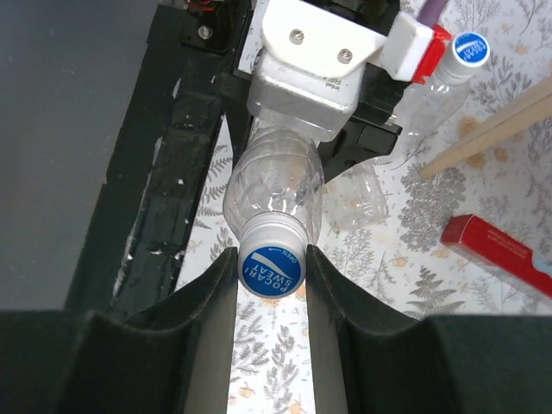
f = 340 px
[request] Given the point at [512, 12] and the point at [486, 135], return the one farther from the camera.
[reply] the point at [512, 12]
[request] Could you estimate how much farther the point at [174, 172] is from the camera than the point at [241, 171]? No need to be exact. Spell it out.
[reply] twenty-six centimetres
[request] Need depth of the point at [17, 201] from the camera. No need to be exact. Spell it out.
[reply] forty-two centimetres
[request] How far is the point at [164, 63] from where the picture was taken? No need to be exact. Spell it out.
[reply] forty-six centimetres
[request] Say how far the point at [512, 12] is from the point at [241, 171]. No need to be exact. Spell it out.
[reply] fifty-seven centimetres
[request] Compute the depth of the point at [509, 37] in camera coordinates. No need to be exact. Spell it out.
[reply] fifty centimetres
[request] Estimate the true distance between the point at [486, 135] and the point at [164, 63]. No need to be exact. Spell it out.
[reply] forty centimetres
